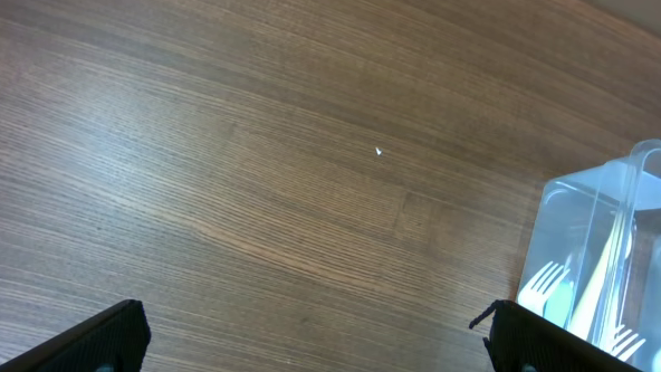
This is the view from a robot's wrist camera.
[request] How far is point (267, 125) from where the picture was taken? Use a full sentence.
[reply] The estimated depth of point (267, 125) from the camera is 32 centimetres.
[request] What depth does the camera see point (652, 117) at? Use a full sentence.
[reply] The picture puts point (652, 117) at a depth of 41 centimetres.
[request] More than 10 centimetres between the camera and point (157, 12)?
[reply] yes
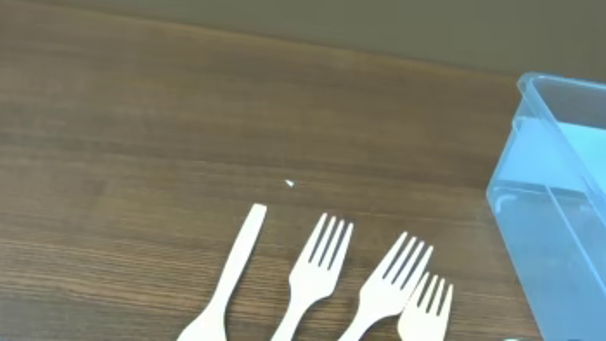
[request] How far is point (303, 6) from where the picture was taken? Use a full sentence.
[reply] The estimated depth of point (303, 6) from the camera is 59 centimetres.
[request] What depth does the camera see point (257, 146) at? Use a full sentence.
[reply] The picture puts point (257, 146) at a depth of 44 centimetres.
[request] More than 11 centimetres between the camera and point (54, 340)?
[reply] yes
